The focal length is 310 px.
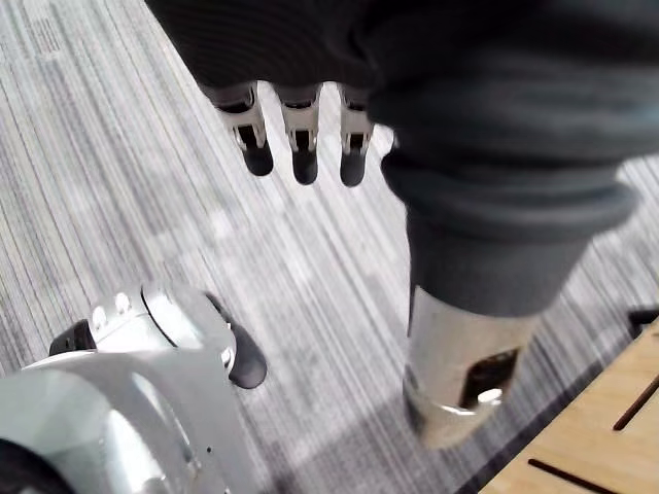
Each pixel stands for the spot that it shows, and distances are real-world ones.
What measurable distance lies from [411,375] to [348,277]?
528mm

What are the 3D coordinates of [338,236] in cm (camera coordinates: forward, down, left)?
(62.9, -4.1, 0.0)

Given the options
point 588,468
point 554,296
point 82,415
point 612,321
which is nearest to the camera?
point 554,296

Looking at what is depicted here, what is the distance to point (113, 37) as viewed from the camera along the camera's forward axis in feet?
2.061

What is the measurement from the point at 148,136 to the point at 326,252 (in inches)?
16.13

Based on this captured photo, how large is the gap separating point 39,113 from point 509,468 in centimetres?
108.0

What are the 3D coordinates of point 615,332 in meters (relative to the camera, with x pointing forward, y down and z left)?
(0.703, 0.172, -0.625)

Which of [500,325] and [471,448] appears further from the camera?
[471,448]

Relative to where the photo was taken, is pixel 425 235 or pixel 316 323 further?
pixel 316 323

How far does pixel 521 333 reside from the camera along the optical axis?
0.225ft

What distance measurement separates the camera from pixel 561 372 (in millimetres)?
656

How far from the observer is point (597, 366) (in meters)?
0.674

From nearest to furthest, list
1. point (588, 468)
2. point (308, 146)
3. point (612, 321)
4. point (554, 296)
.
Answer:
point (554, 296) → point (308, 146) → point (588, 468) → point (612, 321)

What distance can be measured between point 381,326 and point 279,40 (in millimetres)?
580

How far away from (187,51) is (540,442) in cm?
73.8

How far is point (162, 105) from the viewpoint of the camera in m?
0.617

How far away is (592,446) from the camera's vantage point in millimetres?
482

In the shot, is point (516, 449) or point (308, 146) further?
point (516, 449)

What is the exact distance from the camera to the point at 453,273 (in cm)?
6.4

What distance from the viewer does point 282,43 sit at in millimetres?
69

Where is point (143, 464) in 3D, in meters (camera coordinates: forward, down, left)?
(0.098, 0.066, 0.061)

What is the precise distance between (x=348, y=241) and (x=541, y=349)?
18.47 inches

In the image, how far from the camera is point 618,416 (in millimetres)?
503
